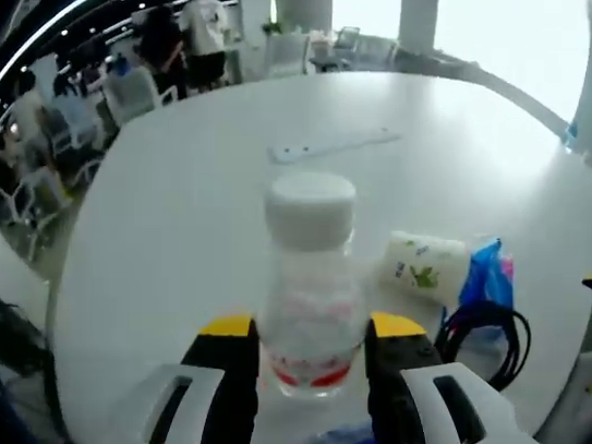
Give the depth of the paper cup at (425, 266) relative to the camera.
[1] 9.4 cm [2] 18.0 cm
2

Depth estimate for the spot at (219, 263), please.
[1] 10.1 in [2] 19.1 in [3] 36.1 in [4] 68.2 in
1

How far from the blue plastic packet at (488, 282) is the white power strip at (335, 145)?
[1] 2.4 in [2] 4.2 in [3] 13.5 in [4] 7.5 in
3

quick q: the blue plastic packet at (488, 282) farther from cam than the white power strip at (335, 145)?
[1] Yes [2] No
2

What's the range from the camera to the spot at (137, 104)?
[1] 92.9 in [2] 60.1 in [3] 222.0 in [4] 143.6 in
2

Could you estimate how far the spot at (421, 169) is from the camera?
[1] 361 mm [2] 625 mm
1

